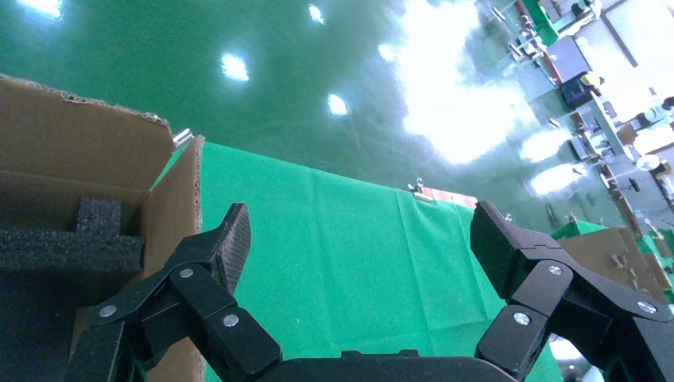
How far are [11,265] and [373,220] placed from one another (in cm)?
58.5

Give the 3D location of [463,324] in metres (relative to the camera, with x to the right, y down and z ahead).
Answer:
(0.309, 0.317, 0.846)

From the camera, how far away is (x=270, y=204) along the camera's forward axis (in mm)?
588

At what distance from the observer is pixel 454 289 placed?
873 millimetres

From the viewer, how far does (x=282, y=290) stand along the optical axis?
21.68 inches

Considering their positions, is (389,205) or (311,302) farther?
(389,205)

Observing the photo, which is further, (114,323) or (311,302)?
(311,302)

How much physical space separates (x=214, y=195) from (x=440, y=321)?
22.60 inches

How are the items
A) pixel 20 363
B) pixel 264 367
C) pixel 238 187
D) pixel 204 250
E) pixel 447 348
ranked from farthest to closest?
pixel 447 348, pixel 238 187, pixel 20 363, pixel 204 250, pixel 264 367

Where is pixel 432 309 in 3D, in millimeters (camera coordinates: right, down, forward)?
(216, 259, 784)

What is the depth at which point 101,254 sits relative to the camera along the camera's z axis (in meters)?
0.330

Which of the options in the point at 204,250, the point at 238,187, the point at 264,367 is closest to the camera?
the point at 264,367

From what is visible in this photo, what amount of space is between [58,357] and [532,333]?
1.485ft

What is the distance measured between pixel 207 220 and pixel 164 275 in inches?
16.64

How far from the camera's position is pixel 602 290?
97 mm

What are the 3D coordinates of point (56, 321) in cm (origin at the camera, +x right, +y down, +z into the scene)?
(-29.7, 13.3, 36.1)

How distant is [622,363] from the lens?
8.9 cm

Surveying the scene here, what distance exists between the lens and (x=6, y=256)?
0.284 metres

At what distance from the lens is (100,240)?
331 mm

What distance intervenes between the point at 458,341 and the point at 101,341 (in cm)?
85.5

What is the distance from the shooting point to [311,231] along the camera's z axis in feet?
2.060

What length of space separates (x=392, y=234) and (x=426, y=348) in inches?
9.81
